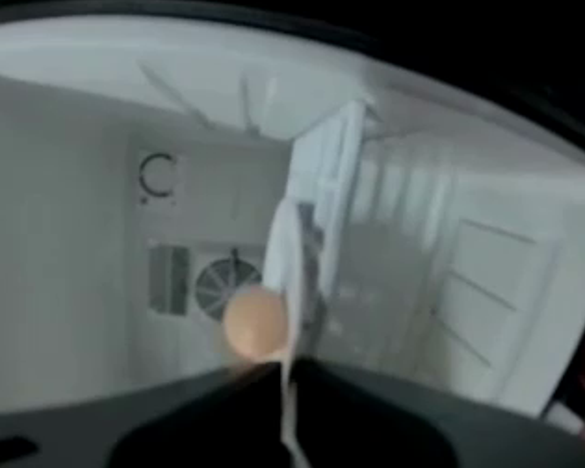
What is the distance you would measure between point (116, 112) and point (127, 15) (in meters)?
0.148

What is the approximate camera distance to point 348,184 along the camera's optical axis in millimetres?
126

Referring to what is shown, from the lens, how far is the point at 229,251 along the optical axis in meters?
0.301

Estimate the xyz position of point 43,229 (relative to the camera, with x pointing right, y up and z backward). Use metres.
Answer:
(-0.172, 0.002, -0.155)

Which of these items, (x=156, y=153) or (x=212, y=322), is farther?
(x=212, y=322)

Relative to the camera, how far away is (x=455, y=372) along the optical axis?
265mm

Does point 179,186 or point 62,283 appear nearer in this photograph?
point 62,283

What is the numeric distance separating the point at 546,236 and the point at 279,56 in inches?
9.70

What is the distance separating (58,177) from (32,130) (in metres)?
0.044

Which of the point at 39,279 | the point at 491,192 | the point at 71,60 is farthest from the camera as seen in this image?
the point at 491,192

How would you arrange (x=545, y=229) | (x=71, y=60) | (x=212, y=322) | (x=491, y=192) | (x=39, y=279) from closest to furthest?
(x=71, y=60), (x=39, y=279), (x=545, y=229), (x=491, y=192), (x=212, y=322)

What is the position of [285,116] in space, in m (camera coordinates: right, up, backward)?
(-0.004, 0.070, -0.159)

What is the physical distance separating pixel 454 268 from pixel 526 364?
132 millimetres

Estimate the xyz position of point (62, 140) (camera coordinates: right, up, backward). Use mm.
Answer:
(-162, 66, -157)

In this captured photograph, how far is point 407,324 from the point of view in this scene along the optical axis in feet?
1.164

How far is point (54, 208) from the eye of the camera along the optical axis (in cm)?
16.5

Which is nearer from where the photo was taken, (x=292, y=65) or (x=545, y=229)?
(x=292, y=65)

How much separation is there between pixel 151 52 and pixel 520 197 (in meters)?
0.289

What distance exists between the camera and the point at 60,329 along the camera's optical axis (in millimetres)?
180

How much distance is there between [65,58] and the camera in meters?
0.080

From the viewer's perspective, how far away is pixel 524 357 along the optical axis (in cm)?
19.2

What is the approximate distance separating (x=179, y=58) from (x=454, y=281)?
1.077 feet

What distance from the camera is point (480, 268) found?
25.8 centimetres
